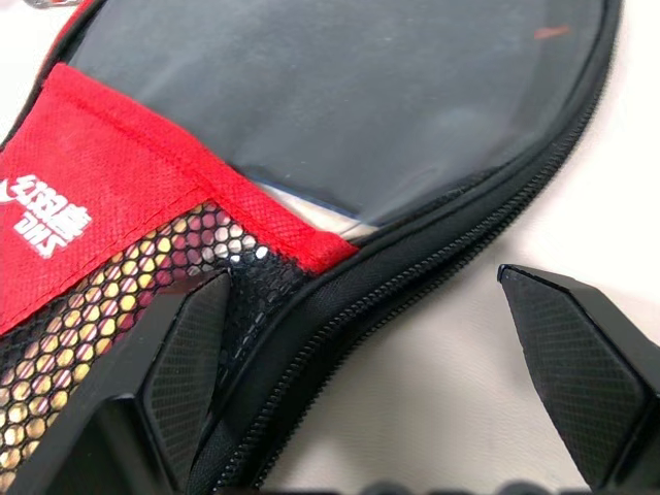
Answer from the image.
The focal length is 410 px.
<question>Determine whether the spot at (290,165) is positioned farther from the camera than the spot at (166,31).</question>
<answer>No</answer>
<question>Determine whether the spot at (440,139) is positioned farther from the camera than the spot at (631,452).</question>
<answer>Yes</answer>
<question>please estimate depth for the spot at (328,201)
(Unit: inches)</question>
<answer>The camera sees the spot at (328,201) at a depth of 4.4 inches.</answer>
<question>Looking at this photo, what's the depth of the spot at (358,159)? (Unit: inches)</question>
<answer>The spot at (358,159) is at a depth of 4.5 inches.</answer>
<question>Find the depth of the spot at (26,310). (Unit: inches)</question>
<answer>In camera coordinates, the spot at (26,310) has a depth of 4.2 inches.</answer>
